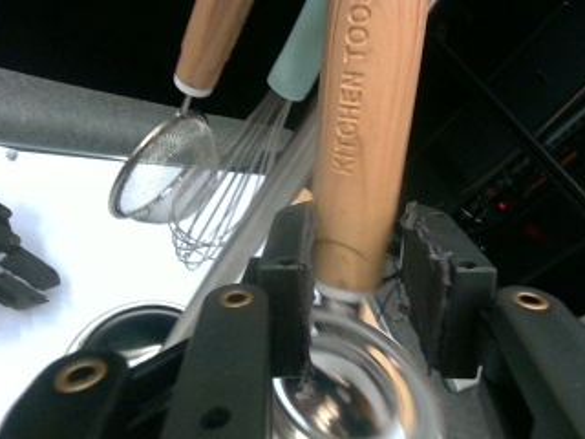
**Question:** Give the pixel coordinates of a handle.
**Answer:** (362, 138)

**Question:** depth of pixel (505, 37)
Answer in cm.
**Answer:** About 126 cm

